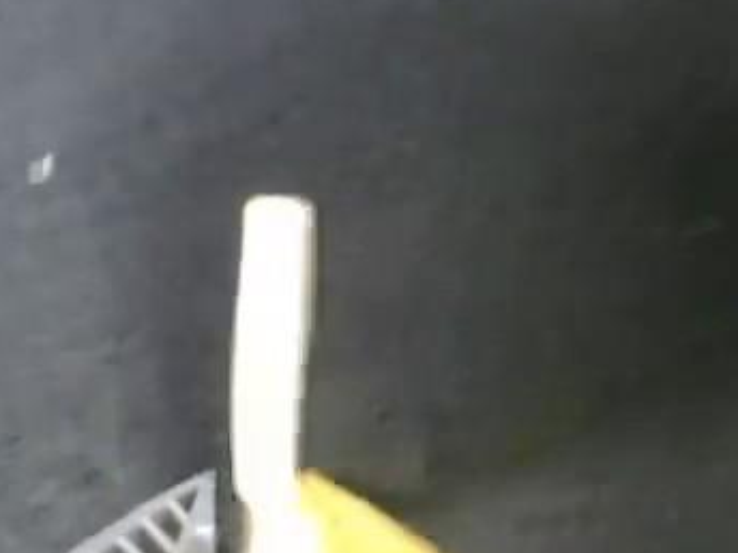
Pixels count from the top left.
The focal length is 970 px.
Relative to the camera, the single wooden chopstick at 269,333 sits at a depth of 10.3 cm.
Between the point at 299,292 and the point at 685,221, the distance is 3.9 cm.
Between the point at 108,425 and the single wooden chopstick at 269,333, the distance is 2.2 cm.
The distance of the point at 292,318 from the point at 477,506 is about 3.5 cm.
